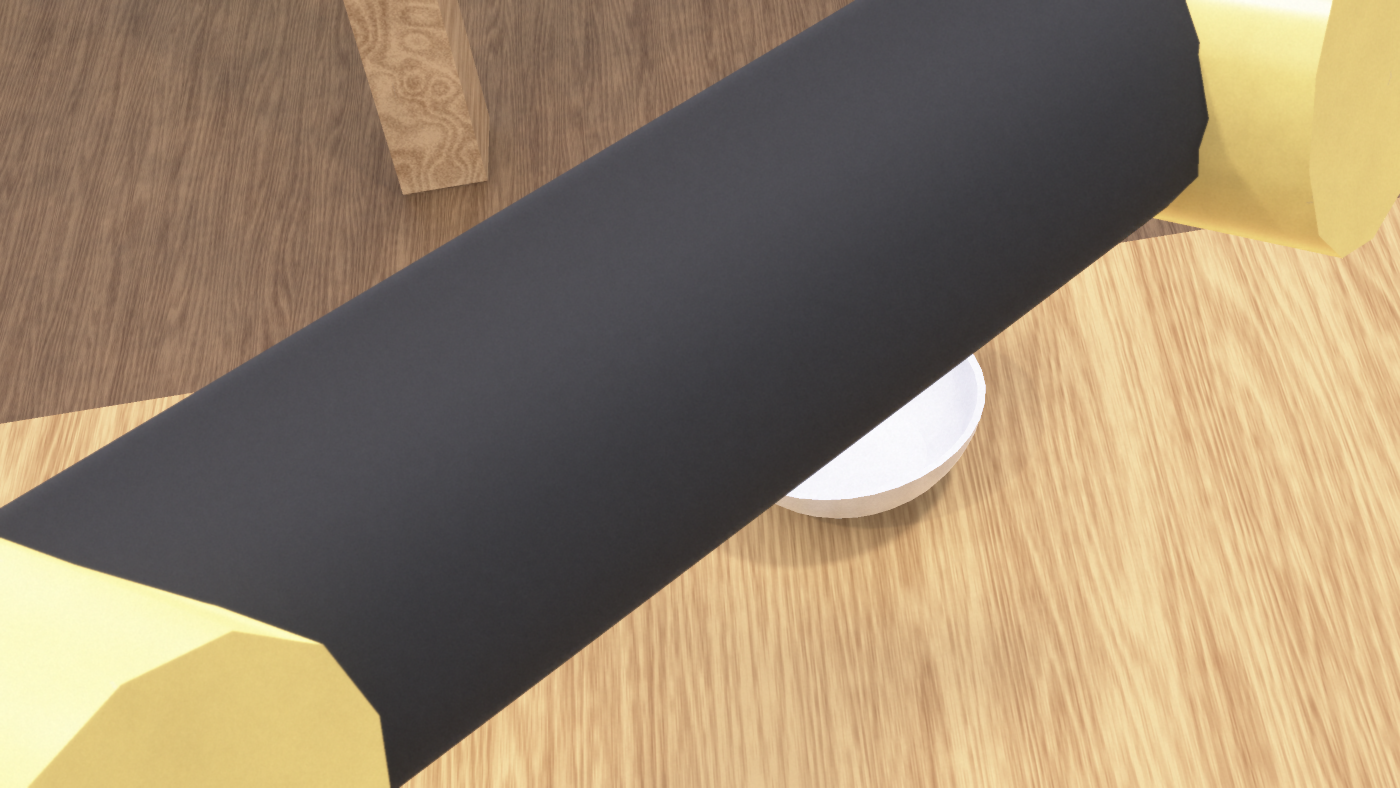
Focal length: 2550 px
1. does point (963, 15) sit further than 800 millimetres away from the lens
No
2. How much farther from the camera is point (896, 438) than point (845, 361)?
My estimate is 533 millimetres.
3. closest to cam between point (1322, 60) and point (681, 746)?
Point (1322, 60) is the nearer one.
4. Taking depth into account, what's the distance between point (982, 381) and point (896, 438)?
roughly 48 millimetres
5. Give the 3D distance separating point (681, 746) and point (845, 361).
~458 millimetres
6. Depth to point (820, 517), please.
Roughly 983 millimetres.
